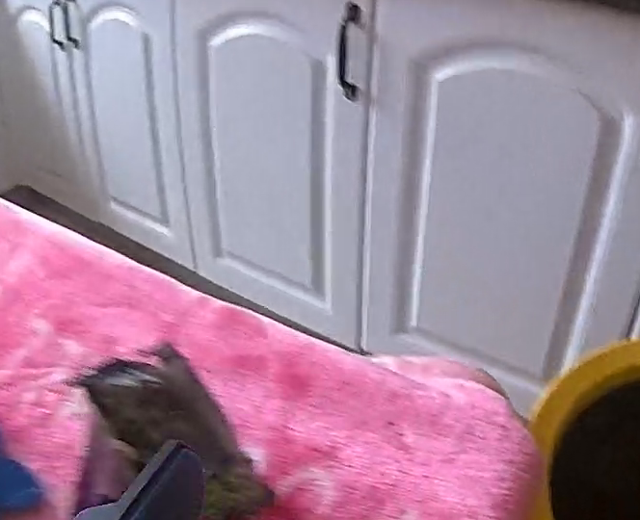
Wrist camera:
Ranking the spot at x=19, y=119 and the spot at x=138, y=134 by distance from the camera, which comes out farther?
the spot at x=19, y=119
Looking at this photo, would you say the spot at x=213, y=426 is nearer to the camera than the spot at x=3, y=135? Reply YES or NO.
YES
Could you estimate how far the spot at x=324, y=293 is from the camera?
about 98.8 centimetres
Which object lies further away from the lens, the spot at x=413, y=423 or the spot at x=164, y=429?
the spot at x=413, y=423
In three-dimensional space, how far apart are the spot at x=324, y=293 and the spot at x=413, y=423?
about 73.3 centimetres
